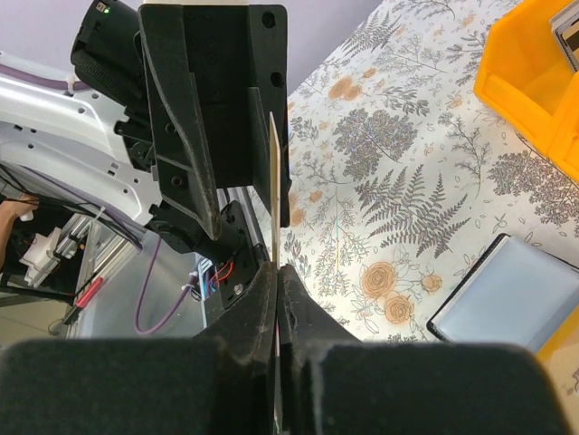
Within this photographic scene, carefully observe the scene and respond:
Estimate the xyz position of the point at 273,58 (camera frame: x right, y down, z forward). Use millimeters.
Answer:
(-8, -84, 208)

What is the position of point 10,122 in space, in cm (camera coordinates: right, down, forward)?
(-29.5, -10.0, 40.4)

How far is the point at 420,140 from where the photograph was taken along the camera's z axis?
46.5cm

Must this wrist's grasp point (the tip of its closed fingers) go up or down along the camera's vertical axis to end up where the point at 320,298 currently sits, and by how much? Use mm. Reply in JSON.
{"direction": "down", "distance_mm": 72}

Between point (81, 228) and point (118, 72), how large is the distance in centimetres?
120.8

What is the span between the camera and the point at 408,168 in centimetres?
45.4

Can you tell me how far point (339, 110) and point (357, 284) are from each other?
31.0cm

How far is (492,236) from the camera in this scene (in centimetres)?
34.6

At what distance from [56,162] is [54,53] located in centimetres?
32.6

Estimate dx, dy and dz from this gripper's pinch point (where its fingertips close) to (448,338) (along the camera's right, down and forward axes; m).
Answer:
(0.130, 0.076, 0.162)

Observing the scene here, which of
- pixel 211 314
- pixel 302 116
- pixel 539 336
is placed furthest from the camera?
pixel 302 116

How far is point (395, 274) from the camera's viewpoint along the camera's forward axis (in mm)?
394

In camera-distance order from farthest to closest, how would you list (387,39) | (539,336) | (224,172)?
1. (387,39)
2. (539,336)
3. (224,172)

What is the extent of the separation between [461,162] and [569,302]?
18.0 centimetres

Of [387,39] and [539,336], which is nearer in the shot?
[539,336]

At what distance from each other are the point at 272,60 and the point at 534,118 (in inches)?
9.75

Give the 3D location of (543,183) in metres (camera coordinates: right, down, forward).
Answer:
(0.219, -0.029, 0.340)

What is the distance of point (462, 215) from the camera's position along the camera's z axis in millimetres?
376

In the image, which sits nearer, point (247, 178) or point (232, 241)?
point (247, 178)

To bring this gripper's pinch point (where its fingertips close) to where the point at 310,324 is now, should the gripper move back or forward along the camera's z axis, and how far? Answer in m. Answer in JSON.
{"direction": "back", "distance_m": 0.064}

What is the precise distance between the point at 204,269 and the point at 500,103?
1.559 ft

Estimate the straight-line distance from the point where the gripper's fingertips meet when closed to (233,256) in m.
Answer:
0.45

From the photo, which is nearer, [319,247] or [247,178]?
[247,178]

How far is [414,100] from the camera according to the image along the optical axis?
50.9cm

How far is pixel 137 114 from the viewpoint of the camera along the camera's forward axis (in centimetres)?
32.9

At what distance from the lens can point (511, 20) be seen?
1.168ft

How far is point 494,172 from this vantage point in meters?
0.38
